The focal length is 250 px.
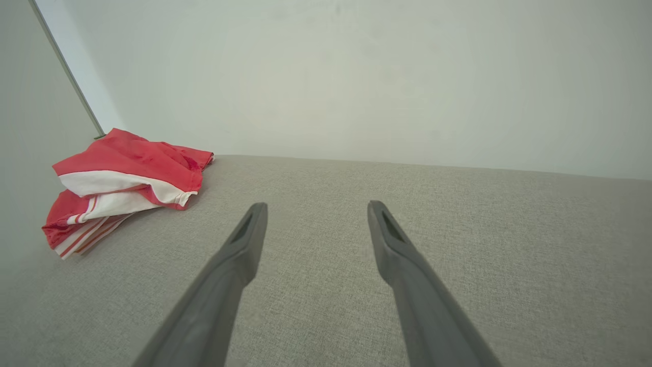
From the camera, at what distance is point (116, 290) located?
0.822ft

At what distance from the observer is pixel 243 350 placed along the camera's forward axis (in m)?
0.18

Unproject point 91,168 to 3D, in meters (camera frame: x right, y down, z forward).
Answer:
(-0.331, -0.047, 0.339)

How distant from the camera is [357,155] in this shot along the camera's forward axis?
611 millimetres

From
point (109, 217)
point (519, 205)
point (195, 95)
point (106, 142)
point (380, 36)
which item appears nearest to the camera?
point (519, 205)

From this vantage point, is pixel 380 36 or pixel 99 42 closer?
pixel 380 36

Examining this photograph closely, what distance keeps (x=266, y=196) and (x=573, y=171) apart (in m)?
0.55

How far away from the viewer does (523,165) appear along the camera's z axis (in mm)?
472

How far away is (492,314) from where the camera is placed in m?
0.17

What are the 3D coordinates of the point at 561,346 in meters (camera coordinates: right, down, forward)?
(0.147, 0.090, 0.147)

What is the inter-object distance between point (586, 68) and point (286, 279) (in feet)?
1.79

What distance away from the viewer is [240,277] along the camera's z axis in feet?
0.27

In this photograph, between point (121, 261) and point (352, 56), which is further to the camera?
point (352, 56)

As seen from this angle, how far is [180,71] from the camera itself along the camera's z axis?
709 mm

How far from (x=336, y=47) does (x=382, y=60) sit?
0.333ft

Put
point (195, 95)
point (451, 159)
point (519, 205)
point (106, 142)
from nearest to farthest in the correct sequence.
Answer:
point (519, 205), point (106, 142), point (451, 159), point (195, 95)

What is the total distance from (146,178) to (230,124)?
434 mm

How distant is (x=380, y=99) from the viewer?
0.52 m

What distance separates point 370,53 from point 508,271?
1.509 feet

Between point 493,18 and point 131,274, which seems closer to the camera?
point 131,274

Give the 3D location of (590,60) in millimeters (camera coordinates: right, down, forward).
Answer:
(409, -220, 360)

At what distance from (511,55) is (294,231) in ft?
1.50

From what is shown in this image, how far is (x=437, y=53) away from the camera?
443 millimetres
